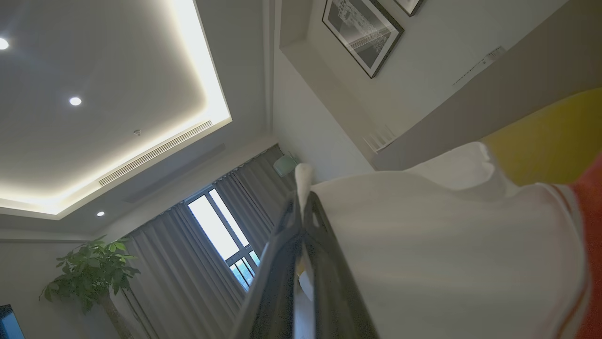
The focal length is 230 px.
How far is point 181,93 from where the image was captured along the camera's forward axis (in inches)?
89.24

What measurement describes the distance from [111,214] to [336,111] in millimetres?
3261

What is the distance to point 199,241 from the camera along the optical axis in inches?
131.62

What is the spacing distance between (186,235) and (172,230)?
219 mm

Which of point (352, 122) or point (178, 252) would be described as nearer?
point (352, 122)

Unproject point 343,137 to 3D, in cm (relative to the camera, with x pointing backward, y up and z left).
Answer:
(-194.1, 35.4, -36.0)

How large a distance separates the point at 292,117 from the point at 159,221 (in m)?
2.497

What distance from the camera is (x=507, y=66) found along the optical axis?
756 mm

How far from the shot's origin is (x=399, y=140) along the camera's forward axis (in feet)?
4.662

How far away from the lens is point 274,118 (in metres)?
3.239

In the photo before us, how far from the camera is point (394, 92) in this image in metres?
1.582

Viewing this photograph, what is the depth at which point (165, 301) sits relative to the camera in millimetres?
3080

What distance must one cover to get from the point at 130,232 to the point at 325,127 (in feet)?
10.313

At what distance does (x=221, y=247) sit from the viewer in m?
3.450

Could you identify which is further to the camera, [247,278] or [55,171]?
[247,278]

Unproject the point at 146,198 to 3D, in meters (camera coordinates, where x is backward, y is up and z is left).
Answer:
(-3.270, -0.273, 2.228)

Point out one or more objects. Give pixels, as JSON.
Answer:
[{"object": "garment", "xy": [446, 245]}]

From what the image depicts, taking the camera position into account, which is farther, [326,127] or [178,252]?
[178,252]
